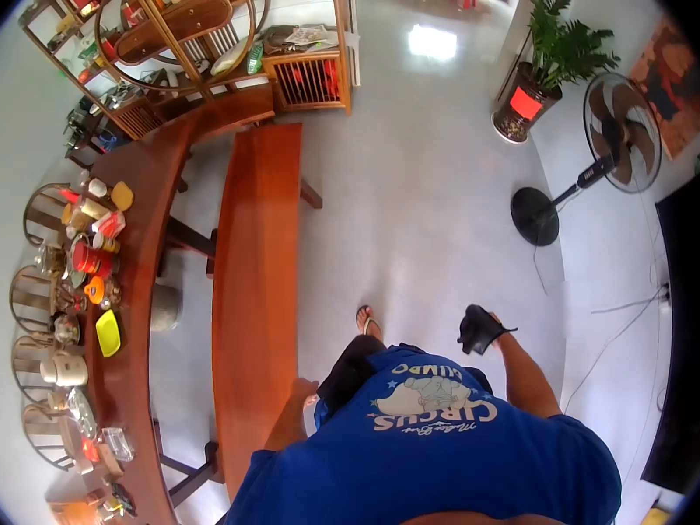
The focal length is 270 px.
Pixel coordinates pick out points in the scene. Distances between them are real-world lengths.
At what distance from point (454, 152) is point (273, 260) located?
133.2 centimetres

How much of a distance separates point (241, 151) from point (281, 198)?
372 millimetres

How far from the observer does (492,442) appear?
0.187 m

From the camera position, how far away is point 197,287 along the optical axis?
1466mm

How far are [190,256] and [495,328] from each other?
1.748m

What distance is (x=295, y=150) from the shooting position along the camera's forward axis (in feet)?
3.742

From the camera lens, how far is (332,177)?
1588mm

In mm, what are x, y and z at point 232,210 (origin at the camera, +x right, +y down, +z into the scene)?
(-527, -235, 1114)

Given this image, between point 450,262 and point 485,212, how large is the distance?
16.36 inches

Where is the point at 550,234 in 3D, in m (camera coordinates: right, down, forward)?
(1.322, -0.192, 1.405)

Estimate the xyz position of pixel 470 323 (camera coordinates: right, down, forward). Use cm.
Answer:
(33.8, 16.8, 68.4)

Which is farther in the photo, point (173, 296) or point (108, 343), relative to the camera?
point (173, 296)

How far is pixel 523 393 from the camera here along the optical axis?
15.02 inches

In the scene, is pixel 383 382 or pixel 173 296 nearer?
pixel 383 382

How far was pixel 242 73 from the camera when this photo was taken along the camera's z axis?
127.4cm

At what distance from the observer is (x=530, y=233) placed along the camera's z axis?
4.737 ft

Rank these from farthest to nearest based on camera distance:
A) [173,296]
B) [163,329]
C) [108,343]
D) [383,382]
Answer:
[173,296], [163,329], [108,343], [383,382]

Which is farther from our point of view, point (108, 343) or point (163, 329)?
point (163, 329)

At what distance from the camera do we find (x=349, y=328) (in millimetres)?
1433

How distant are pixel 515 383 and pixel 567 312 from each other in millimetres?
1459

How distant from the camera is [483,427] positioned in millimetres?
217

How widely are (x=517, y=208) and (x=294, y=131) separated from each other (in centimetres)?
143.6

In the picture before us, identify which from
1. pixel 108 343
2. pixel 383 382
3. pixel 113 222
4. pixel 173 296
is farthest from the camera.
pixel 173 296
